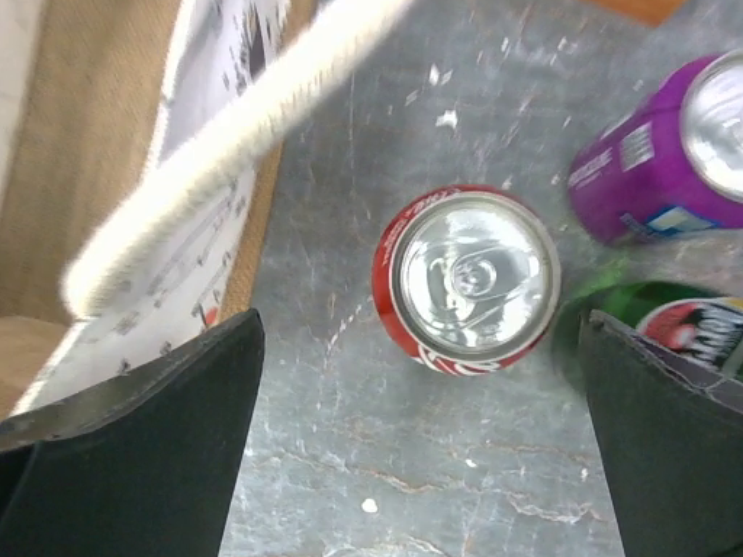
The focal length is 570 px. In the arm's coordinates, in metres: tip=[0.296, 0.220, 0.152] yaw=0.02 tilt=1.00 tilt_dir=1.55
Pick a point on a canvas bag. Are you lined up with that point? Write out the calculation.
Canvas bag: at (100, 150)
Where the gripper would land if lowered straight down: (415, 331)
Gap right in the picture ≈ -0.153 m
Gap up in the picture ≈ 0.090 m
Picture right, in the arm's axes = (cos(yaw), sin(yaw)) = (cos(0.02), sin(0.02)) = (1.000, 0.020)
Picture up, in the arm's axes = (-sin(yaw), cos(yaw)) = (-0.020, 1.000)
Move = gap right × picture right + gap up × picture up = -0.153 × (1.000, 0.020) + 0.090 × (-0.020, 1.000) = (-0.155, 0.087) m
Goal = tip + move = (0.296, 0.220) + (-0.155, 0.087) = (0.141, 0.307) m
Distance to move = √((-0.155)² + 0.087²) = 0.178 m
Lined up (within 0.02 m)? 0.178 ≥ 0.02, so no
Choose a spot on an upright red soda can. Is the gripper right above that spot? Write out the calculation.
Upright red soda can: at (466, 277)
Where the gripper would land if lowered straight down: (415, 331)
Gap right in the picture ≈ 0.015 m
Gap up in the picture ≈ 0.017 m
Picture right, in the arm's axes = (cos(yaw), sin(yaw)) = (cos(0.02), sin(0.02)) = (1.000, 0.020)
Picture up, in the arm's axes = (-sin(yaw), cos(yaw)) = (-0.020, 1.000)
Move = gap right × picture right + gap up × picture up = 0.015 × (1.000, 0.020) + 0.017 × (-0.020, 1.000) = (0.015, 0.017) m
Goal = tip + move = (0.296, 0.220) + (0.015, 0.017) = (0.311, 0.237) m
Distance to move = √(0.015² + 0.017²) = 0.023 m
Lined up (within 0.02 m)? 0.023 ≥ 0.02, so no
